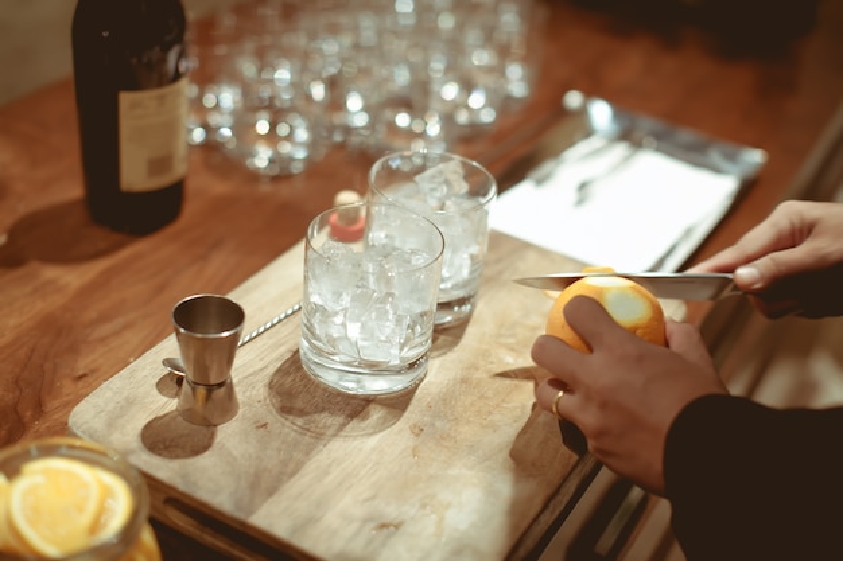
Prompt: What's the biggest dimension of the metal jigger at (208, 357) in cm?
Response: 7.4 cm

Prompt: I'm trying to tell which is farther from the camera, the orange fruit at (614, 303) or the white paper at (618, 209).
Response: the white paper

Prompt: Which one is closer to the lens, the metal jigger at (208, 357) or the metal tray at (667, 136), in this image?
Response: the metal jigger

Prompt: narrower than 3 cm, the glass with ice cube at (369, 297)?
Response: no

